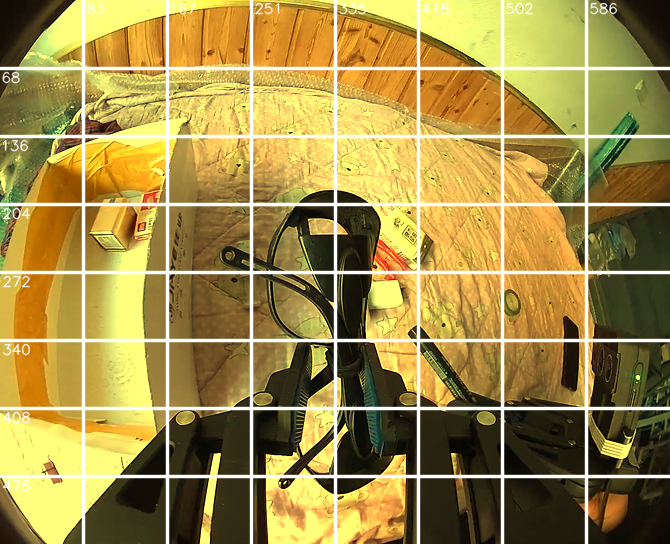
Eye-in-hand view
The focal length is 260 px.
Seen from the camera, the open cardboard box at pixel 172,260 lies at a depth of 0.188 m.
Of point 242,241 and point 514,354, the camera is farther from point 514,354.
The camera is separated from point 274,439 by 0.064 m.
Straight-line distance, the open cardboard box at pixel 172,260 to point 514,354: 0.487 m.
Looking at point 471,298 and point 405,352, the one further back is point 471,298.
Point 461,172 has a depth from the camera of 0.494 m.
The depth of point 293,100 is 0.431 m.
